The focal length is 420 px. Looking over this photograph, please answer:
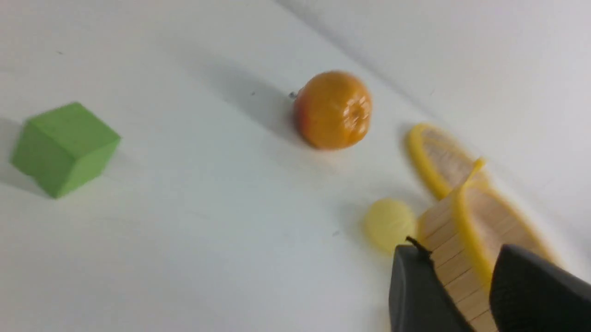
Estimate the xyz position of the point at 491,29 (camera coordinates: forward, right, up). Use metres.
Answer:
(0.743, 0.344, 0.252)

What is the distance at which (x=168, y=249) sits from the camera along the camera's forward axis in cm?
24.3

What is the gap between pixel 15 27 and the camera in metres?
0.293

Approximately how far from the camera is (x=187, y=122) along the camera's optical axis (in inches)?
13.25

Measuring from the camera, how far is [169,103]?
1.115 feet

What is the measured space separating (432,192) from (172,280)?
42.4 cm

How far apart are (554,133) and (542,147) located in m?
0.038

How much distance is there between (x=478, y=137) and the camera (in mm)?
877

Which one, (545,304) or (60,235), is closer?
(545,304)

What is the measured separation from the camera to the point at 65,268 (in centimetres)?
19.9

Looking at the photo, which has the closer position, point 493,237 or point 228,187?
point 228,187

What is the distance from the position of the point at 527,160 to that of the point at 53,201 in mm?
938

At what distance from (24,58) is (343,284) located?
0.276 metres

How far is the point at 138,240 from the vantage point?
23.5 cm

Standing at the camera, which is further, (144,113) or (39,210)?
(144,113)

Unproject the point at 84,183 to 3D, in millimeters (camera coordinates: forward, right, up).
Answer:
(237, -121, -7)

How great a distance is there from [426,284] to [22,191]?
0.206m

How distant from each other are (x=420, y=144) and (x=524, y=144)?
1.352ft

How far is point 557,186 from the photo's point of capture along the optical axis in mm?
958

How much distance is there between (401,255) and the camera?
10.8cm

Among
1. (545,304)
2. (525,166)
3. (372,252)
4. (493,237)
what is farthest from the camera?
(525,166)

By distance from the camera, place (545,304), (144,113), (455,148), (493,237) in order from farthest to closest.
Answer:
(455,148)
(493,237)
(144,113)
(545,304)

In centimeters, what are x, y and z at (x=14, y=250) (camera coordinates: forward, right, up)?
(19.0, -12.9, -3.6)
